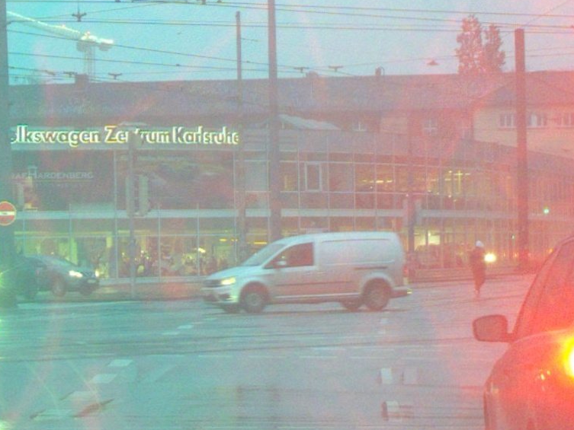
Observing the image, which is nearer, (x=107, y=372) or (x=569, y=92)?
(x=569, y=92)

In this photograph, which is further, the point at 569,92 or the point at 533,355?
the point at 569,92

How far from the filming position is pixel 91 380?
221ft

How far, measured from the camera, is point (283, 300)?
59712 mm

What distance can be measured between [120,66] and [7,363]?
8184mm

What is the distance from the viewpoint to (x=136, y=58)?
67.5 meters

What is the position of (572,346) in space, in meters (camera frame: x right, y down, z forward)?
(1.29, 0.59, 11.81)

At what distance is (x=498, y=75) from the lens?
20417mm

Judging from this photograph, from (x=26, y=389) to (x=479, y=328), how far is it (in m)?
56.1

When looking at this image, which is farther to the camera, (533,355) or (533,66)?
(533,66)

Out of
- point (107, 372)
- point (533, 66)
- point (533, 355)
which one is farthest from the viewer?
point (107, 372)

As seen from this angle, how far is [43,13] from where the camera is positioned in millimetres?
67132

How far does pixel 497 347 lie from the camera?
39.0 ft

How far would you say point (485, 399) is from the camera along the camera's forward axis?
11914 mm

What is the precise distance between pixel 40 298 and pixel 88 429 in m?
3.60

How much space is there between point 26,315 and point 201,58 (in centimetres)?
798

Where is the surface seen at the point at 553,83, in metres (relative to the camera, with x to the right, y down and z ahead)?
(2.07, -1.02, 20.50)

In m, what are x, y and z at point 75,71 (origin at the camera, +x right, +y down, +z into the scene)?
(-5.48, -3.70, 67.40)

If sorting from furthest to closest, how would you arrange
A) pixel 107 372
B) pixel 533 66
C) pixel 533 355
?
1. pixel 107 372
2. pixel 533 66
3. pixel 533 355

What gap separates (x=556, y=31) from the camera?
20.5 m

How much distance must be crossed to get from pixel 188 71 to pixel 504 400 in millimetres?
55724

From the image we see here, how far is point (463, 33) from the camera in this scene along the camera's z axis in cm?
2047

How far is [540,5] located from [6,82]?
47670 mm
